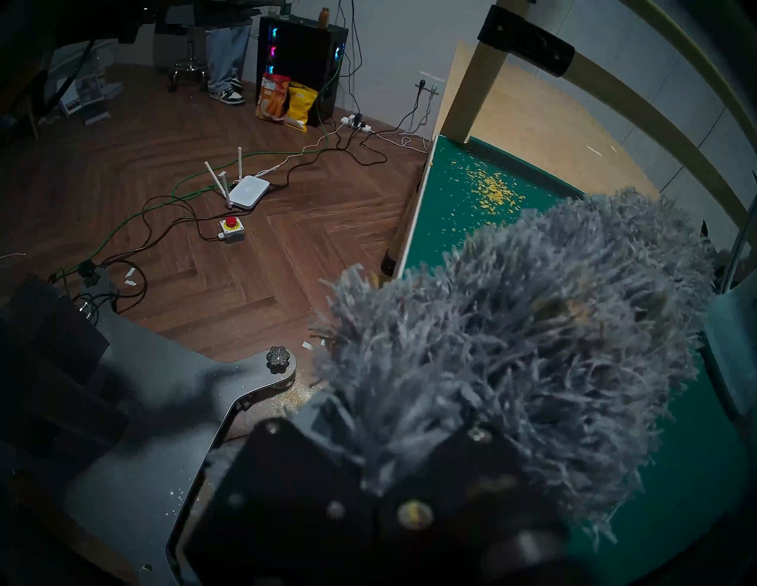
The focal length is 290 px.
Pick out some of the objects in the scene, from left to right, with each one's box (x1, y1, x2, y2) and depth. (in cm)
white wifi router: [205, 147, 270, 209], 122.1 cm
black computer tower: [256, 16, 349, 126], 142.0 cm
orange snack bag: [256, 74, 290, 121], 153.3 cm
yellow snack bag: [284, 82, 318, 131], 156.7 cm

